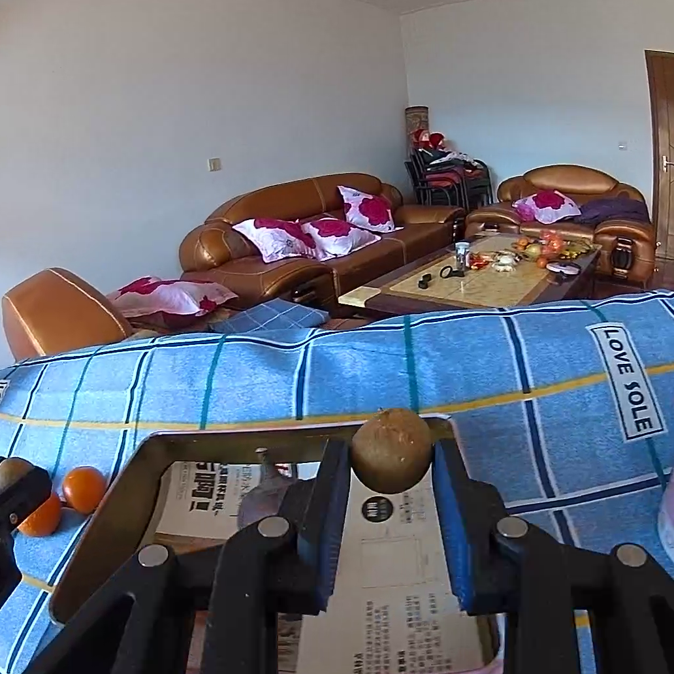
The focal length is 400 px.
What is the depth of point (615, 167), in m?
3.123
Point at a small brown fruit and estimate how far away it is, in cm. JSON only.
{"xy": [391, 449], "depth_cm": 11.3}
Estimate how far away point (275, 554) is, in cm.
7.0
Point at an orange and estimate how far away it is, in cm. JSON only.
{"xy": [83, 484], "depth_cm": 21.4}
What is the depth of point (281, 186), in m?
2.655
